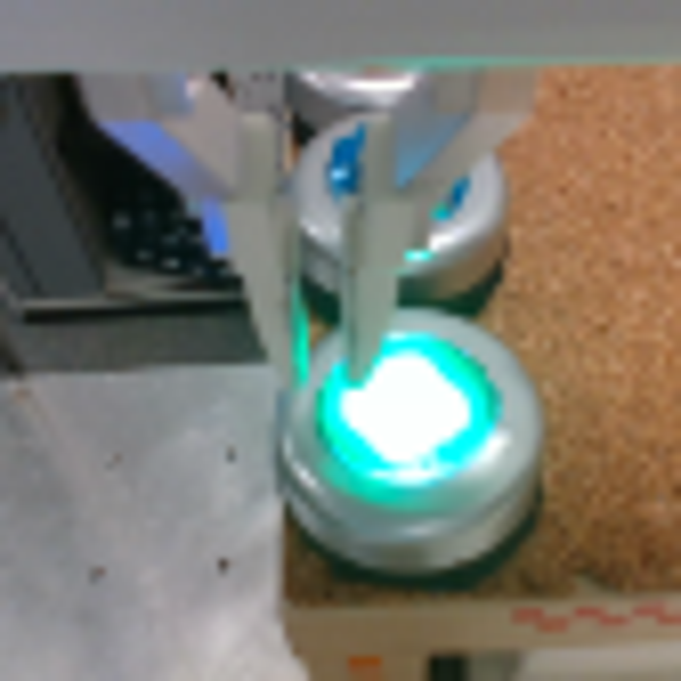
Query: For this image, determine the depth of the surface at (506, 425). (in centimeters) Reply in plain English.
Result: Its depth is about 20.8 cm.
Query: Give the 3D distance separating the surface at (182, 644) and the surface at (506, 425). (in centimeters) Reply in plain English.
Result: 52.1 cm
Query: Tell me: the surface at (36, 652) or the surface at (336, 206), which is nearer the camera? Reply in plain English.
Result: Closer: the surface at (336, 206)
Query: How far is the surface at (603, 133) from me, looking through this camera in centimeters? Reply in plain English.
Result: It's roughly 32.0 cm from the lens.
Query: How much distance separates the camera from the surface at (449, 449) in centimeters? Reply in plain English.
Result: The depth is 20.2 cm.
